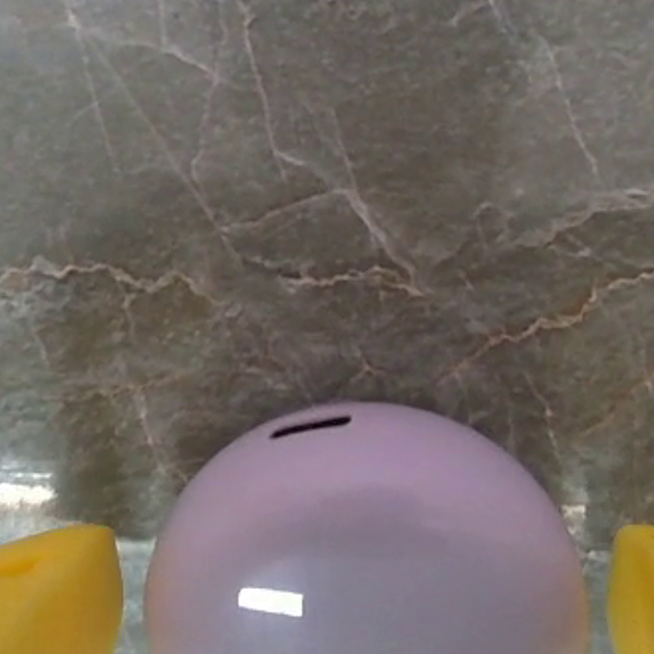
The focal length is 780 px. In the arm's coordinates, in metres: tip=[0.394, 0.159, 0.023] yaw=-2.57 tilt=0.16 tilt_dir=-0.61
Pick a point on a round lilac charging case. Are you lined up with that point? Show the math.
Round lilac charging case: at (366, 474)
Where the gripper would land: (362, 560)
Gap right in the picture ~ 0.001 m
Gap up in the picture ~ 0.020 m
Picture right, in the arm's axes = (cos(yaw), sin(yaw)) = (cos(-2.57), sin(-2.57)) = (-0.841, -0.541)
Picture up, in the arm's axes = (-sin(yaw), cos(yaw)) = (0.541, -0.841)
Move = gap right * picture right + gap up * picture up = 0.001 * (-0.841, -0.541) + 0.020 * (0.541, -0.841) = (0.010, -0.017) m
Target = tip + move = (0.394, 0.159) + (0.010, -0.017) = (0.404, 0.142) m
Distance to move = sqrt(0.010**2 + (-0.017)**2) = 0.01972 m
Lined up (within 0.02 m)? 0.01972 < 0.02, so yes
